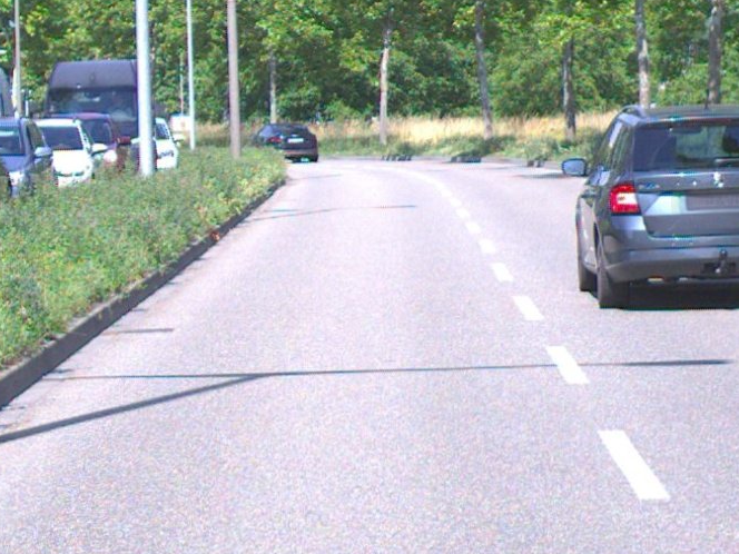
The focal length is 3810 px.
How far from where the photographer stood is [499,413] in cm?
1802

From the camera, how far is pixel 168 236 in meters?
31.8

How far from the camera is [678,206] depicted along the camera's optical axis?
26.2 m

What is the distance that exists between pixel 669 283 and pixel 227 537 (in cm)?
1384

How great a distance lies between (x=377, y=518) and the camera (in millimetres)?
13598

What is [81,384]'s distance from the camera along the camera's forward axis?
66.3 ft

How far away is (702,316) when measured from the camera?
24.7 metres

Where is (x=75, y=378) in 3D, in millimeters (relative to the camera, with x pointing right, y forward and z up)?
(-1578, 20525, -543)

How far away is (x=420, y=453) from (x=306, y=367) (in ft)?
16.6

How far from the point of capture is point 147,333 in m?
24.5

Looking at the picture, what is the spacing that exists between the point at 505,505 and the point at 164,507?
127 cm

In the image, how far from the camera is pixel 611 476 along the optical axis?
14973 millimetres

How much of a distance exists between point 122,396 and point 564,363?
2.78 m

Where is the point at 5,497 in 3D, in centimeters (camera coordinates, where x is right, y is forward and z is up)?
(-141, 1483, -85)

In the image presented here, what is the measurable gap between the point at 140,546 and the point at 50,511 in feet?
4.21

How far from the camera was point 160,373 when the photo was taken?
21066 mm

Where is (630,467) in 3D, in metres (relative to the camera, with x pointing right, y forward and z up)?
(1.04, 15.27, -0.76)

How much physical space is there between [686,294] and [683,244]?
124 centimetres
